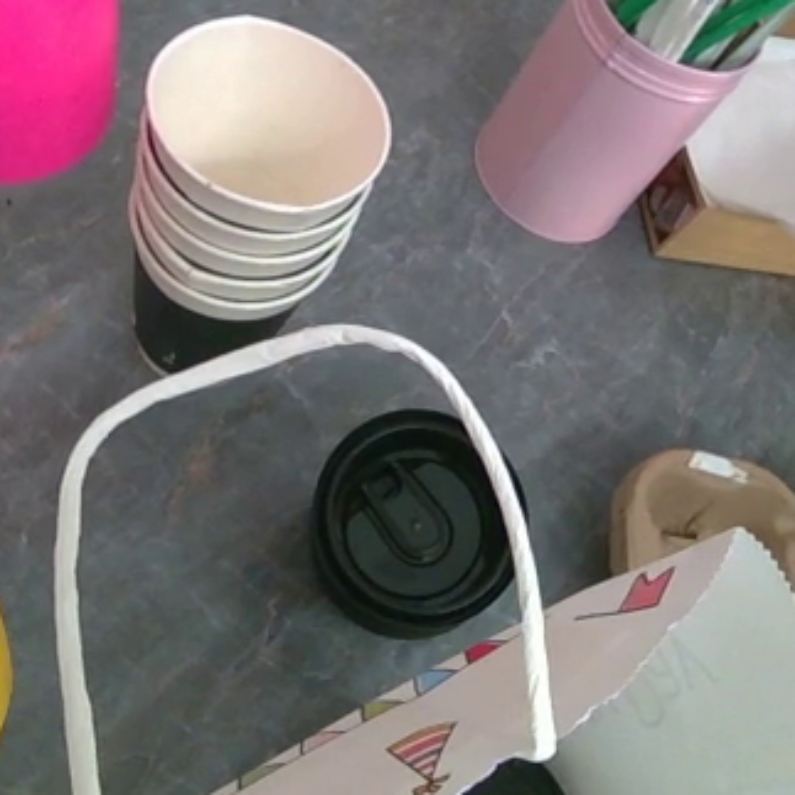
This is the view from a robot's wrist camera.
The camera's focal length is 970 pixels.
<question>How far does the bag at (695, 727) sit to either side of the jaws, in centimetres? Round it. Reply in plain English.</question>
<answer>Roughly 6 cm to the right for the bag.</answer>
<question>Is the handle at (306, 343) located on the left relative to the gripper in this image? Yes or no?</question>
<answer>Yes.</answer>
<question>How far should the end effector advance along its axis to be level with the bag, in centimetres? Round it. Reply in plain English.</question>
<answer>10 cm ahead.</answer>
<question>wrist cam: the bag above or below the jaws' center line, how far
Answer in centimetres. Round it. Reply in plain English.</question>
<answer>A correction of 14 cm down.</answer>
